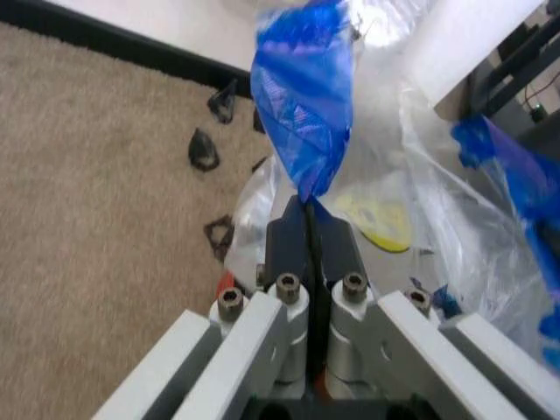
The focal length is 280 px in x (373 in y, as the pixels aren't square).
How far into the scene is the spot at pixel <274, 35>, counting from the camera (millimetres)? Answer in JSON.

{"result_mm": 142}

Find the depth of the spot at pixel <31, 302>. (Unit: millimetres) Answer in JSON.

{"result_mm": 345}

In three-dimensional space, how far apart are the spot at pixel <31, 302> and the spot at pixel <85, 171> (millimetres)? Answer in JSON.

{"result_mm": 151}

